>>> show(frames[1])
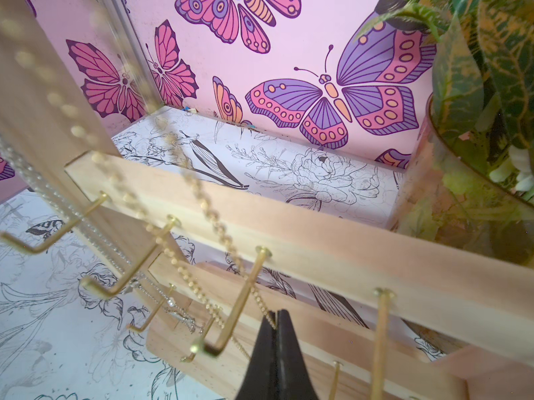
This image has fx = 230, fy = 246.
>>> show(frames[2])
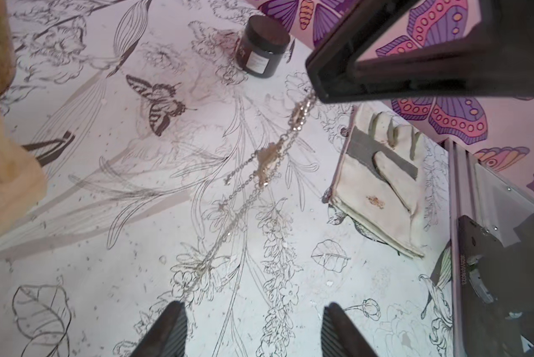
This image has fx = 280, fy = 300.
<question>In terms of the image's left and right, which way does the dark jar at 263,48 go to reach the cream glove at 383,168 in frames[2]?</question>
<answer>right</answer>
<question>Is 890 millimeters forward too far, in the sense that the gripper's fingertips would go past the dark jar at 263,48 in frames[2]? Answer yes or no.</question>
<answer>yes</answer>
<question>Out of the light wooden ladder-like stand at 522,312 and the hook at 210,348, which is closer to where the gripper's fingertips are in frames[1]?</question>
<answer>hook</answer>
